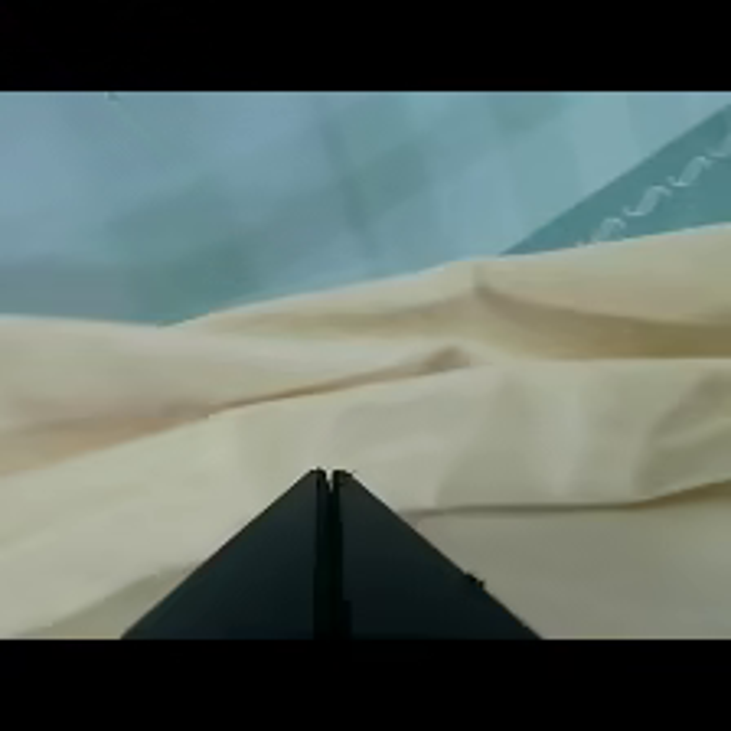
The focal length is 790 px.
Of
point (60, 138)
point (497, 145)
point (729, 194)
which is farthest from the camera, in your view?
point (729, 194)

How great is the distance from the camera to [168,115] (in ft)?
0.779

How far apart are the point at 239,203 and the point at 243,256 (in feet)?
0.055

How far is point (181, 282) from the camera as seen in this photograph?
0.797ft

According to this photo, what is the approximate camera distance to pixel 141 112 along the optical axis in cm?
23.3

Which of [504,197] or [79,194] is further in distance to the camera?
[504,197]

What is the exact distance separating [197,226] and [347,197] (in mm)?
57

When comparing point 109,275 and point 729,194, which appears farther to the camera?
point 729,194

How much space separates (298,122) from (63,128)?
7.6 centimetres

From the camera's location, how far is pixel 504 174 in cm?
30.9

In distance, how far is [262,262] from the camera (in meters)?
0.257

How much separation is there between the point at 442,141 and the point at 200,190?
99mm

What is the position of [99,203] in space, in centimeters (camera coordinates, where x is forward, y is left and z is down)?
(22.9, 7.0, -5.1)

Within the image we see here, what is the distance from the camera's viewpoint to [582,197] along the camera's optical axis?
0.340 meters

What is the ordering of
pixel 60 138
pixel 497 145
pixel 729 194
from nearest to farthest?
pixel 60 138
pixel 497 145
pixel 729 194

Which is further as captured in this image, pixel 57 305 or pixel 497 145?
pixel 497 145

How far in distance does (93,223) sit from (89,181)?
0.012 metres

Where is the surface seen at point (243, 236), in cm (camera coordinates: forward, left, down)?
(25.3, 3.2, -4.6)

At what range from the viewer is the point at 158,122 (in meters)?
0.236

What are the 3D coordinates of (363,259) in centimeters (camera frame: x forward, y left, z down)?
(28.0, -0.8, -4.2)

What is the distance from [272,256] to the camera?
259 mm

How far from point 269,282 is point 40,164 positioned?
0.259 feet

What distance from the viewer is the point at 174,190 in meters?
0.240
